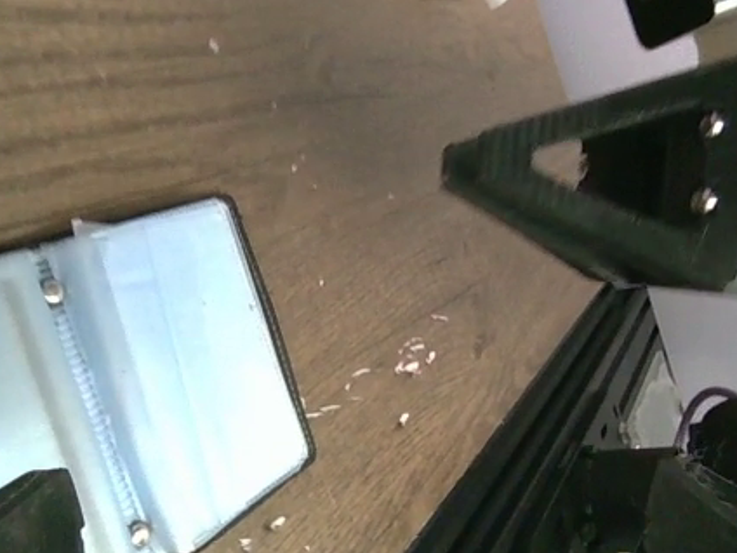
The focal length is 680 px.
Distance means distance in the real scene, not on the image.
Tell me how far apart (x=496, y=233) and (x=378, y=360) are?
0.164 m

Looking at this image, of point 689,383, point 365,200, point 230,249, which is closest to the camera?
point 230,249

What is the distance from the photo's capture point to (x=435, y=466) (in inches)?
12.95

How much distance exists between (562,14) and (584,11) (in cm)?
2.1

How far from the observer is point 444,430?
341 millimetres

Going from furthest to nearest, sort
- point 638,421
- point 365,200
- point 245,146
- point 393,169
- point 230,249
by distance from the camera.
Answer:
point 638,421 > point 393,169 > point 365,200 > point 245,146 > point 230,249

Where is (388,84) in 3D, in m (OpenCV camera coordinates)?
(0.011, -0.104, 0.367)

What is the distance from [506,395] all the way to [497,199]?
232mm

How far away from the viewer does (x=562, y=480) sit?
1.361 ft

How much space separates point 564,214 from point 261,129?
5.33 inches

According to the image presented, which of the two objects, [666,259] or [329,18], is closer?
[666,259]

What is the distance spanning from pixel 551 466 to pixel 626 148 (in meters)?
0.263

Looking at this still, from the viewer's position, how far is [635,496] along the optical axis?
15.86 inches

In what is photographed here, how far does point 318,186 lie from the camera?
0.978ft

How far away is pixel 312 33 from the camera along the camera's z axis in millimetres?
318

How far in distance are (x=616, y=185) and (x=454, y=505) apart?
186mm

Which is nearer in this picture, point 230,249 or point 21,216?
point 21,216

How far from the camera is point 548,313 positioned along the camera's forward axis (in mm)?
480

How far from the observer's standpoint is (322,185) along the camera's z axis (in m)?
0.301

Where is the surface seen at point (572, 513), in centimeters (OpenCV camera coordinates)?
(12.2, 14.2, 41.1)

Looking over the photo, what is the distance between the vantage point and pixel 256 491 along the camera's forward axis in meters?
0.221

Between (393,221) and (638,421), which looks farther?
(638,421)

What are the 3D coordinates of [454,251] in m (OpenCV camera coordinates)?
(0.049, -0.014, 0.388)
